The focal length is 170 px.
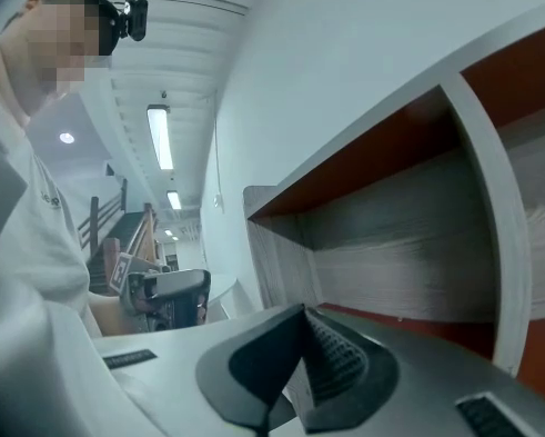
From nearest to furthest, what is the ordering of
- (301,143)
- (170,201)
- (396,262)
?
1. (396,262)
2. (301,143)
3. (170,201)

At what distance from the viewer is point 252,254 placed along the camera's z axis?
30.3 cm

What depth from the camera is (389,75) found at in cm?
15.5

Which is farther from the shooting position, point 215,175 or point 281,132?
point 215,175

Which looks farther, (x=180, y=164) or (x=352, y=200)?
(x=180, y=164)

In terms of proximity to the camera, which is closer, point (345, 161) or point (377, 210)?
point (345, 161)

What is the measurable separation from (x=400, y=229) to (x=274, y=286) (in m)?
0.232

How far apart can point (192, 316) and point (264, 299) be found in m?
0.122

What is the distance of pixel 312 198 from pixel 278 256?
5.09 inches

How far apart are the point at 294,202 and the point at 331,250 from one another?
121 mm

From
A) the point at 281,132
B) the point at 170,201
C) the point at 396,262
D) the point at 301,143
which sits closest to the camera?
the point at 396,262

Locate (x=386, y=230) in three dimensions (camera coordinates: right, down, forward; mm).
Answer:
(164, 19, 206)

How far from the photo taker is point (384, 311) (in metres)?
0.210

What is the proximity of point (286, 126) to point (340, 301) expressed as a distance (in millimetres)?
439

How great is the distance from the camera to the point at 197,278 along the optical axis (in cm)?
22.5

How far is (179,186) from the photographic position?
3467mm

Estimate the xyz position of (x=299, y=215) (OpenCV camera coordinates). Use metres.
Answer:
(0.057, -0.007, 0.355)

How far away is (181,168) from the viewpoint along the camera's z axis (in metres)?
2.842

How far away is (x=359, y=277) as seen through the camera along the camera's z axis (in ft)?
0.833

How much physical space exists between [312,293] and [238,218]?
0.655m

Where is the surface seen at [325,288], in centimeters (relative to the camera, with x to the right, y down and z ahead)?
(10.9, 15.0, 32.8)

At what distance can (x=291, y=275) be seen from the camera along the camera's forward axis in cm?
31.8

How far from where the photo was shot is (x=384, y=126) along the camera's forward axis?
3.90 inches
